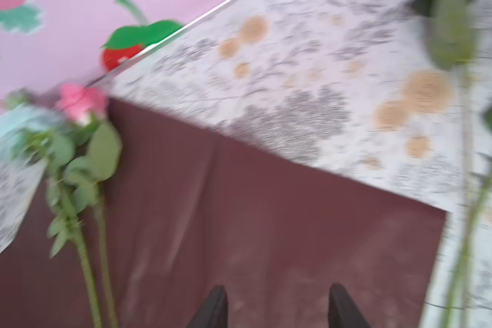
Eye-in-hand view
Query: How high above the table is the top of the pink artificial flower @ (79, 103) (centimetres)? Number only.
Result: 5.2
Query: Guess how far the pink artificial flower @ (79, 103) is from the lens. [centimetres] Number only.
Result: 34.6
